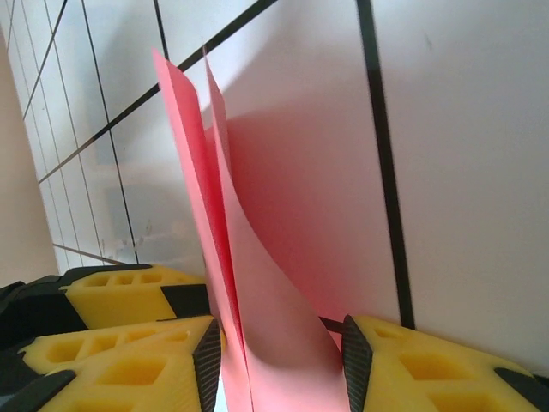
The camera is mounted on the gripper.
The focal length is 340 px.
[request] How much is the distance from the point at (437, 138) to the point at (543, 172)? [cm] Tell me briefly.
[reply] Straight-line distance, the point at (437, 138) to the point at (543, 172): 2.0cm.
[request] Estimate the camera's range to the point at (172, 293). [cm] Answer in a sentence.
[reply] In this image, the depth of the point at (172, 293) is roughly 15.0cm.
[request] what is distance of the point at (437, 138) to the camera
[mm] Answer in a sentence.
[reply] The distance from the camera to the point at (437, 138) is 71mm.
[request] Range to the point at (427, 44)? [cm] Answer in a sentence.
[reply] The point at (427, 44) lies at roughly 6.9cm from the camera.
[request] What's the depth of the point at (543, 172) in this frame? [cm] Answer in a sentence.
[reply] The point at (543, 172) has a depth from the camera of 5.9cm.
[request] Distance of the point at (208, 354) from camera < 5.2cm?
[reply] no
